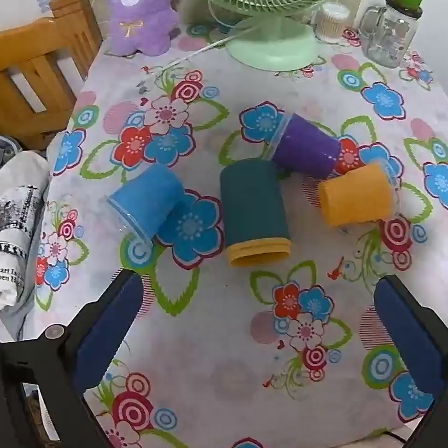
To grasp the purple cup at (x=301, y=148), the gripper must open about 8.1 centimeters.
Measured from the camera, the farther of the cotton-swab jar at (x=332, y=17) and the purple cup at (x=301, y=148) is the cotton-swab jar.
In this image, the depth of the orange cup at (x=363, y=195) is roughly 29.2 centimeters.
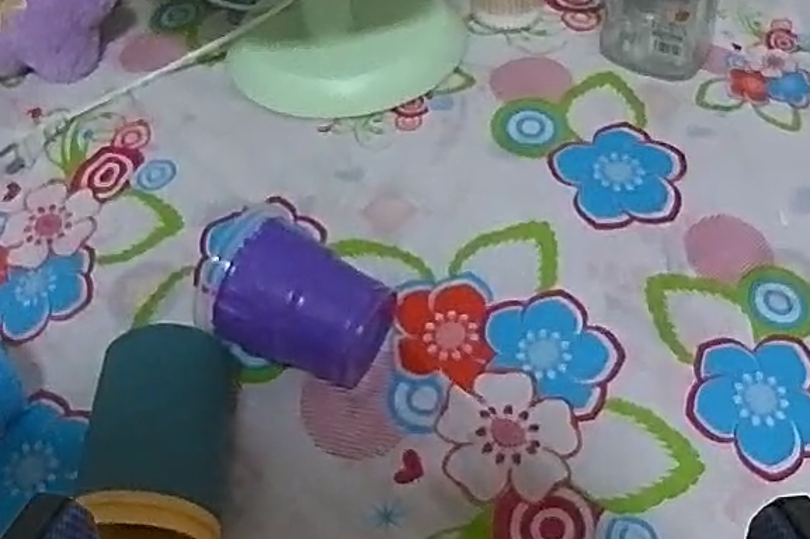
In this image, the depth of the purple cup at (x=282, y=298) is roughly 40.1 centimeters.
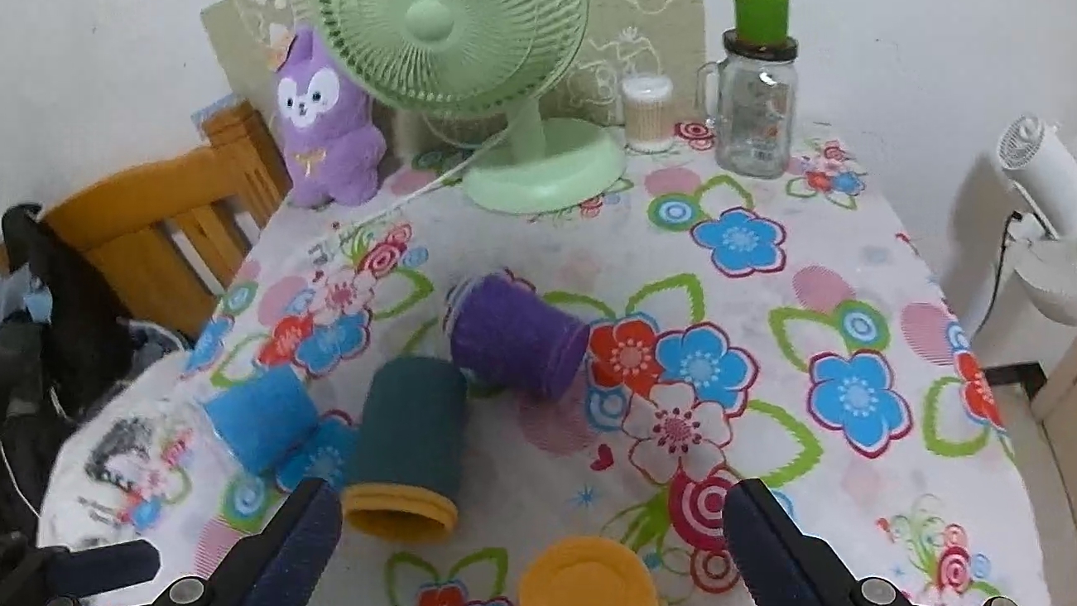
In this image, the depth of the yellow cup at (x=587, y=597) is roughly 17.9 centimeters.
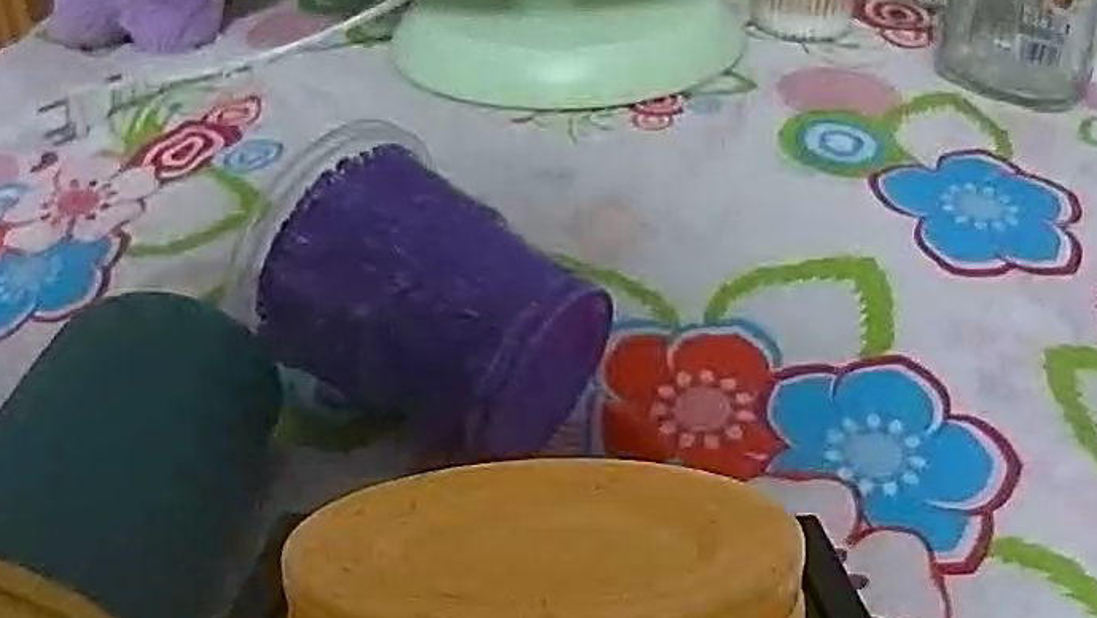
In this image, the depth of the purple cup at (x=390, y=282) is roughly 23.2 centimeters.
